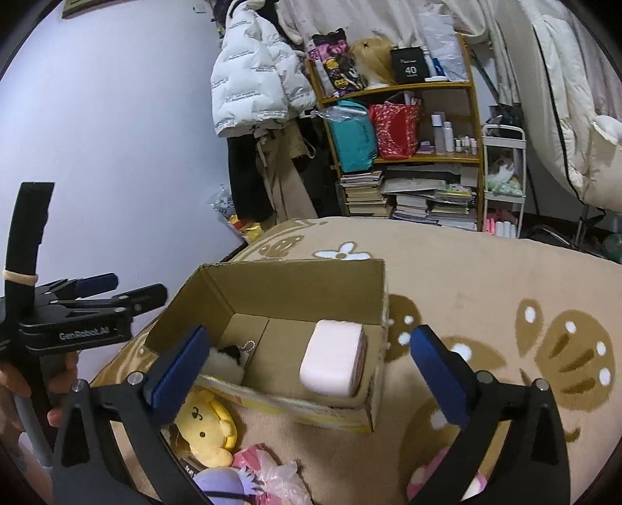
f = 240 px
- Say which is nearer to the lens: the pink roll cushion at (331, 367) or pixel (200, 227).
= pink roll cushion at (331, 367)
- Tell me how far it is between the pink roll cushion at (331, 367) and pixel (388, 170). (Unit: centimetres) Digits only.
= 103
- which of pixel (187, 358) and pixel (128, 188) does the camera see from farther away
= pixel (128, 188)
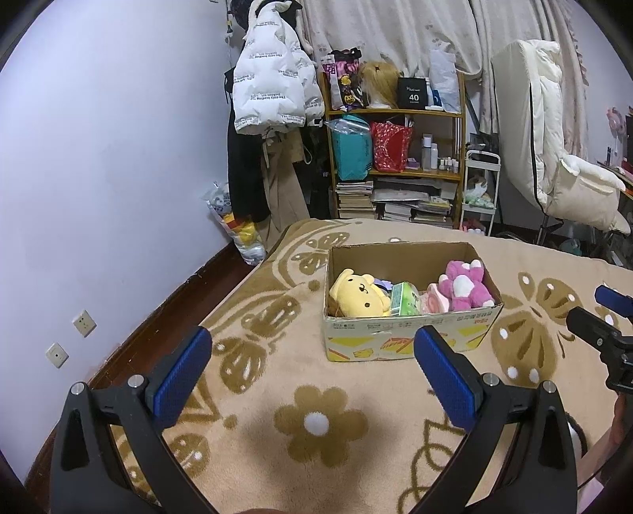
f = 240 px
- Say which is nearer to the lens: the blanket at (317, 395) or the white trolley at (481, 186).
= blanket
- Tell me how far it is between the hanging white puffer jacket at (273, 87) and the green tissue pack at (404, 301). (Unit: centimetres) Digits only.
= 90
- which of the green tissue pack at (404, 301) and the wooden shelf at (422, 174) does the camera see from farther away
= wooden shelf
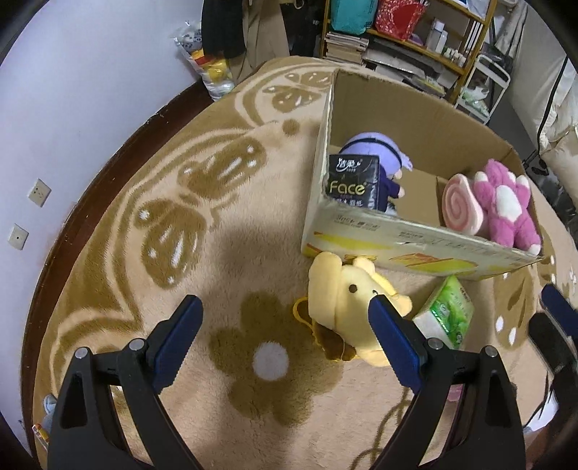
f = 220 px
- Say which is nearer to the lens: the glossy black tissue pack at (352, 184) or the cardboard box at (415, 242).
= cardboard box
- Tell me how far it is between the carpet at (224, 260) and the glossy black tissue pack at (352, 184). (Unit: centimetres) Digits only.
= 13
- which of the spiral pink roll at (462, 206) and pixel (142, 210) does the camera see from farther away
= pixel (142, 210)
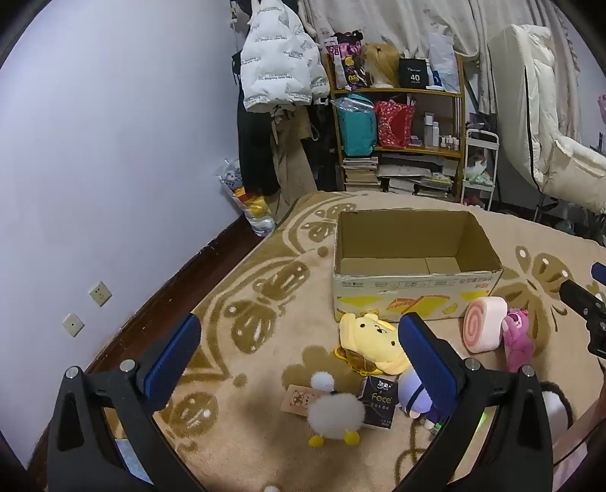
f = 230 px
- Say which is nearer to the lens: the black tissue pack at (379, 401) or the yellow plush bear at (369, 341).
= black tissue pack
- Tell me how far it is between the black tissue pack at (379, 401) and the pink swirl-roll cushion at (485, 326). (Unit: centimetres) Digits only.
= 17
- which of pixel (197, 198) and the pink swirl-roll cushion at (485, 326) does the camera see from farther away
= pixel (197, 198)
